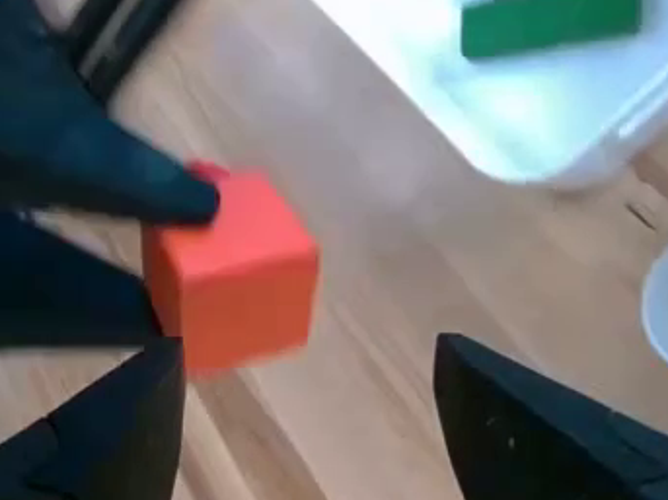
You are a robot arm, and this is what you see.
[request] Forward gap along the gripper's axis between gripper tips and the green bar at (589,10)? Roughly is fine.
[reply] 8 inches
[request] Compute the lateral displacement of the green bar at (589,10) from the center of the fingertips. Roughly is fine.
[reply] 5 inches right
[request] Figure out if the end effector must move up or down in its own image frame to point at the green bar at (589,10).
[reply] Up
[request] Quick check: fingertips to the red-orange cube at (230,269), along the approach axis, how far? Roughly is fine.
[reply] 1 inch
[request] Left or right: which way must the jaws travel to line up with the red-orange cube at (230,269)?
[reply] Left
